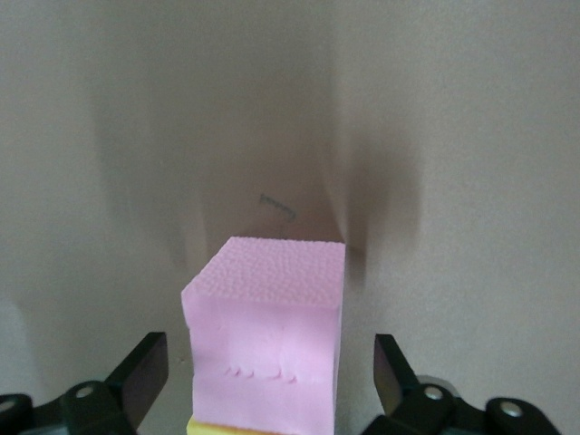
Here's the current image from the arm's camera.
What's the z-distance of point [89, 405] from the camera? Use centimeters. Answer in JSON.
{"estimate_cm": 9.8}
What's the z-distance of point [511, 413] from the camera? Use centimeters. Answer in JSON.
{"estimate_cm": 9.3}
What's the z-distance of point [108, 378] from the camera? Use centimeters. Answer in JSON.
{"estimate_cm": 11.7}
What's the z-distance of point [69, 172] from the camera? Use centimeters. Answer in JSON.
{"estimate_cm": 19.0}
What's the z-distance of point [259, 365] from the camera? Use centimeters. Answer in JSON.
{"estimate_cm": 13.4}
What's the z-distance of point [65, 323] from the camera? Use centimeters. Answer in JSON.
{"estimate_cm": 22.5}
